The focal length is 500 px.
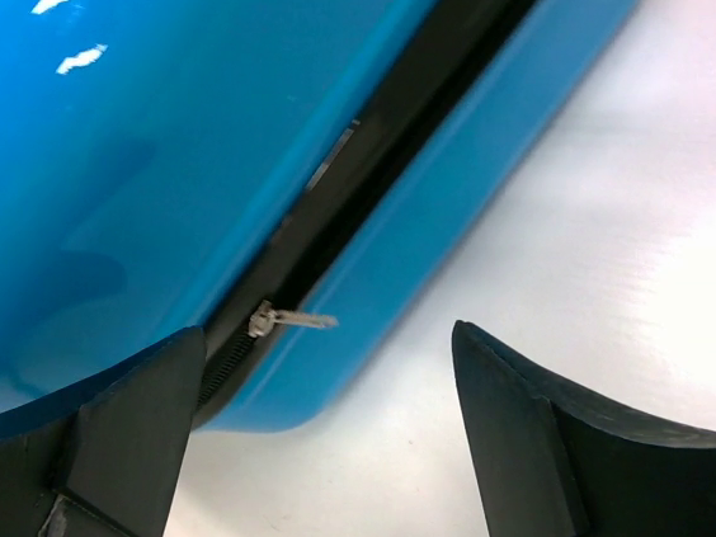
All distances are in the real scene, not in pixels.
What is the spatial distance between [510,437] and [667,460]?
5.0 cm

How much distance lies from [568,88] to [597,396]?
0.223 metres

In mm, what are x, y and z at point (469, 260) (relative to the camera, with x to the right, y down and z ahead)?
(65, -4, 295)

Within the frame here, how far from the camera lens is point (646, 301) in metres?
0.239

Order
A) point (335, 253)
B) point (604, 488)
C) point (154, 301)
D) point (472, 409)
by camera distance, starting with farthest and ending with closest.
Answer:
1. point (335, 253)
2. point (154, 301)
3. point (472, 409)
4. point (604, 488)

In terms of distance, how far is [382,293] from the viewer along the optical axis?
25.4cm

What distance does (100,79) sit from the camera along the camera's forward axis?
12.4 cm

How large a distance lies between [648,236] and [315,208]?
0.171 meters

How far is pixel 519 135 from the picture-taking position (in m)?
0.258

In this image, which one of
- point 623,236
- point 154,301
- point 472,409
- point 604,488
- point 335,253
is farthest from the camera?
point 623,236

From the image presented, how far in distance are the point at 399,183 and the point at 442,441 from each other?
0.146m

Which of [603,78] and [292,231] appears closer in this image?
[292,231]

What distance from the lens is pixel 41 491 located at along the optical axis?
0.225 feet

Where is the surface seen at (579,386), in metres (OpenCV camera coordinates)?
(0.041, 0.022, 0.094)

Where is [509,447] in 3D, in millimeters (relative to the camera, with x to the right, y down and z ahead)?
(30, 35, 99)

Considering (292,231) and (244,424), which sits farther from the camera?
(244,424)

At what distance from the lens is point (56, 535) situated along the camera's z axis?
0.072 meters

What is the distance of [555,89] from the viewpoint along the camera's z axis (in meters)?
0.256

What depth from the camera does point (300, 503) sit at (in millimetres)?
303

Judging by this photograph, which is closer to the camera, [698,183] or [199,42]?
[199,42]

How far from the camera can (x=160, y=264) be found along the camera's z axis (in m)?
0.155

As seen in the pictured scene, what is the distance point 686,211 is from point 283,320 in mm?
198

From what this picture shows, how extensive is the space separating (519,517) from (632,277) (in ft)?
0.619
